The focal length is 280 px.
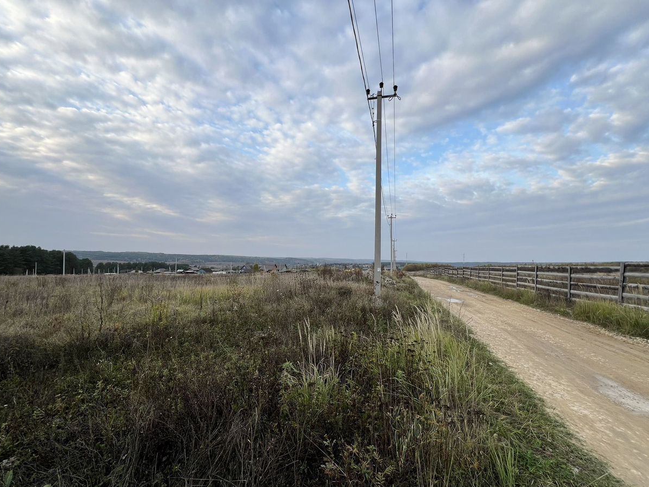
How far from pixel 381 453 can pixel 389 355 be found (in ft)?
5.31

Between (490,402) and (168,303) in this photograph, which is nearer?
(490,402)

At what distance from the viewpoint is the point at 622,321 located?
23.9 feet

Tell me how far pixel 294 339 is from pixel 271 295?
199 inches

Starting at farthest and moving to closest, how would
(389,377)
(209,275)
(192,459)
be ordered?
(209,275) > (389,377) > (192,459)

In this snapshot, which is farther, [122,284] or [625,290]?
[122,284]

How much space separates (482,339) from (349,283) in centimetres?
721

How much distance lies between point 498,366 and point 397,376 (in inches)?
97.8

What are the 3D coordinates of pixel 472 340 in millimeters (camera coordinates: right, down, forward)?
(3219, 2115, 6124)

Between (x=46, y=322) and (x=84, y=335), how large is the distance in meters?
2.12

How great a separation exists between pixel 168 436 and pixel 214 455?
547 mm

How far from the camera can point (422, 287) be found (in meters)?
21.2

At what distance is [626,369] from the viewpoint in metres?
4.78

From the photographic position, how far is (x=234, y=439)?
2.40m

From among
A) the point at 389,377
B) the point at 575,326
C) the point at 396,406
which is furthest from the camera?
the point at 575,326

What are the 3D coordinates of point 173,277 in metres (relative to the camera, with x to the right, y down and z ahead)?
(-10.02, 2.30, 19.16)

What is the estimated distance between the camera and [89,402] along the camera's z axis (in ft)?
12.2

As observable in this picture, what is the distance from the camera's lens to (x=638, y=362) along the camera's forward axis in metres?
5.09

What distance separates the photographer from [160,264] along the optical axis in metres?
49.0

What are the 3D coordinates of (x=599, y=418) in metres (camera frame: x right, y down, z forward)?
(3.25, 2.07, 3.29)

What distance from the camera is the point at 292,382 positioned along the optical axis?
308 cm

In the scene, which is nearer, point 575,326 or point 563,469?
point 563,469

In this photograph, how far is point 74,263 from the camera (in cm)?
4937
